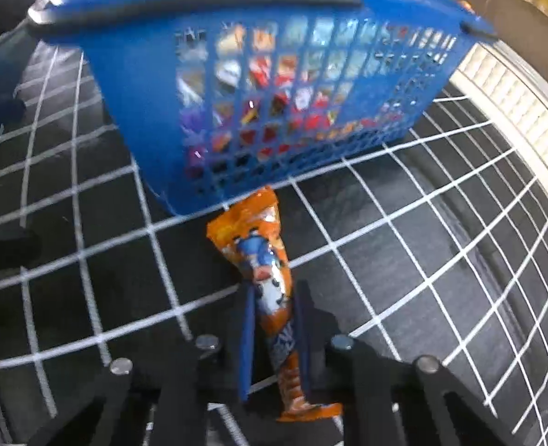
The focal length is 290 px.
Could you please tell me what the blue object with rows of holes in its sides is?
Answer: A plastic basket
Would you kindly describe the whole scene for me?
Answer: A blue plastic basket with perforated sides, holding assorted colorful items, stands on a dark surface marked with white grid lines. A narrow orange packet lies in front of it, and the dark fingers of a gripper reach in from the bottom of the view.
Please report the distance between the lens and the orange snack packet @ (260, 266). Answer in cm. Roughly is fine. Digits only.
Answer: 11
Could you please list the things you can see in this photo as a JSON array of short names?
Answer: ["basket", "assorted colorful items in the basket", "narrow packet", "dark surface with a white grid", "gripper fingers"]
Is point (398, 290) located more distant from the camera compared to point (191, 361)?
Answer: yep
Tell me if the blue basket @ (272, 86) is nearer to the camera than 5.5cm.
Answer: nope
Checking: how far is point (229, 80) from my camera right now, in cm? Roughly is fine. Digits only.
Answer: 9
